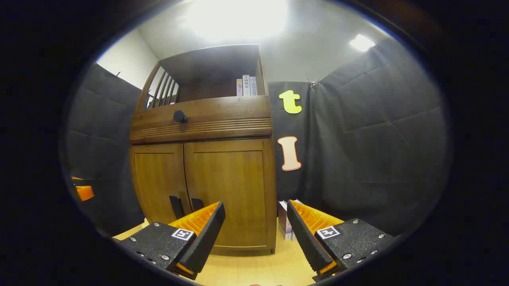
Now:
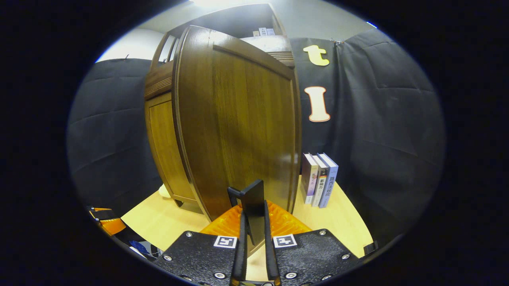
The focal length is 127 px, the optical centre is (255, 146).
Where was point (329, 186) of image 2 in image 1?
hidden
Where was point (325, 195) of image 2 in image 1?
hidden
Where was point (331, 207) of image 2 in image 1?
hidden
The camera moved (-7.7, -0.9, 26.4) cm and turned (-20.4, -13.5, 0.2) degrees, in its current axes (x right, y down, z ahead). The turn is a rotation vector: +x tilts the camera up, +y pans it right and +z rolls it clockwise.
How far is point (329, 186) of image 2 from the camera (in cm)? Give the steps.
Same point in image 1: hidden, so can't triangulate
Estimated depth ≈ 28.0 cm
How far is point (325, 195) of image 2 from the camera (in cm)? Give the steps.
Same point in image 1: hidden, so can't triangulate
Estimated depth ≈ 28.9 cm
